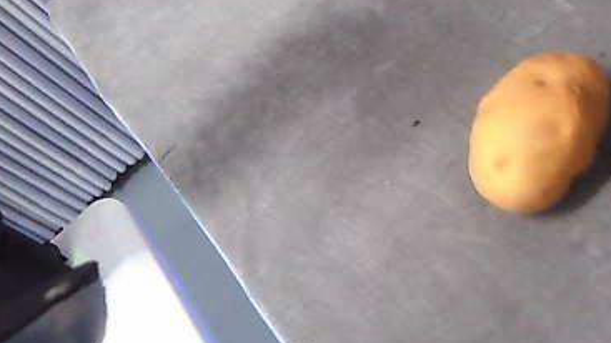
**What's the approach-axis offset to the potato at 540,132 from the fingertips?**
The remaining forward travel before the fingers are even with the potato at 540,132 is 24.1 cm.

**In the left-right direction, how far is the potato at 540,132 from the fingers?**
The left/right gap between the gripper fingers and the potato at 540,132 measures 8.7 cm right.

